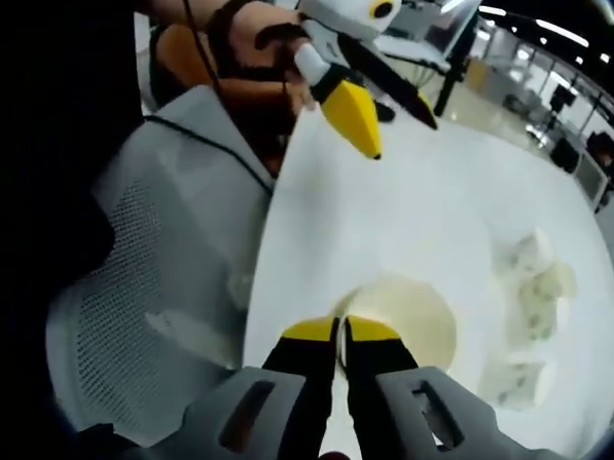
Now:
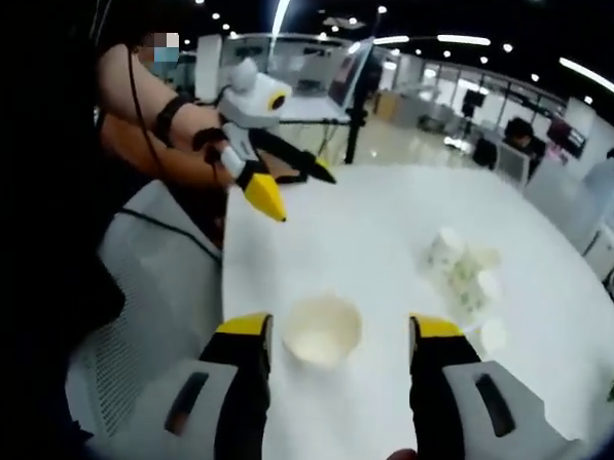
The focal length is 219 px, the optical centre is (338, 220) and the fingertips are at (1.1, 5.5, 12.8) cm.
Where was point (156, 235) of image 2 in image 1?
[193, 150]
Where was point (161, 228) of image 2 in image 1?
[201, 143]
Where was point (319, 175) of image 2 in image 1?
[418, 114]
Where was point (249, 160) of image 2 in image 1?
[336, 64]
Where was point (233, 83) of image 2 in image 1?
out of view
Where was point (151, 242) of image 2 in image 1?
[185, 157]
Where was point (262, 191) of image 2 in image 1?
[352, 107]
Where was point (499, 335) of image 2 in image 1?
[553, 377]
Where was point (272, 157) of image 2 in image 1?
[360, 77]
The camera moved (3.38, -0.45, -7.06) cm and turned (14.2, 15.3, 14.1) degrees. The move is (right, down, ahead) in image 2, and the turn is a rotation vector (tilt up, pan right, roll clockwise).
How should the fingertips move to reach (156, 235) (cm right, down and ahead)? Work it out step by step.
Same point in image 1: (193, 150)
Lens distortion: too large to triangulate
Depth by eye ~ 20.4 cm
Right of the camera ~ -22.9 cm
Down from the camera ~ 1.9 cm
Offset = (right, down, depth) - fingertips = (-22.9, 1.9, 20.4) - (1.1, 5.5, 12.8) = (-24.0, -3.6, 7.6) cm
Between the fingers? no
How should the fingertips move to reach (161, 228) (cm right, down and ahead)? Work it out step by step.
Same point in image 1: (201, 143)
Lens distortion: too large to triangulate
Depth by eye ~ 21.7 cm
Right of the camera ~ -23.1 cm
Down from the camera ~ 1.0 cm
Offset = (right, down, depth) - fingertips = (-23.1, 1.0, 21.7) - (1.1, 5.5, 12.8) = (-24.2, -4.5, 8.9) cm
Between the fingers? no
